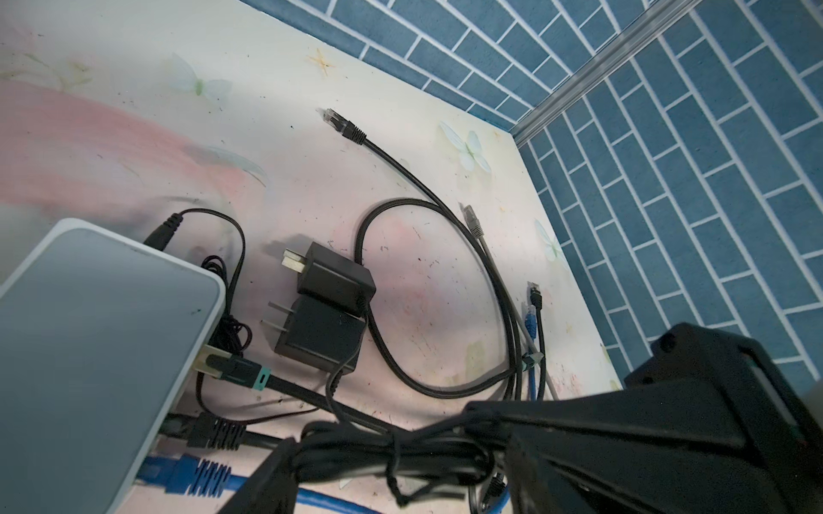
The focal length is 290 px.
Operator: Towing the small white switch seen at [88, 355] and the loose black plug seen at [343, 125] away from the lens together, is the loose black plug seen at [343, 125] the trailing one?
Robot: No
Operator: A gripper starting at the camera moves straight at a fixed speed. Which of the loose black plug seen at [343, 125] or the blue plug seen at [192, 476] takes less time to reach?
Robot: The blue plug
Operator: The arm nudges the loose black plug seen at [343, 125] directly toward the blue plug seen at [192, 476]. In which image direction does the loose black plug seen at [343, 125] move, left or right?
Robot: Left
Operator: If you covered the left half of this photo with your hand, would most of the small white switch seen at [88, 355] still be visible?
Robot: No
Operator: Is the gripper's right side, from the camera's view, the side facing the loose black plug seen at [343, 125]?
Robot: No
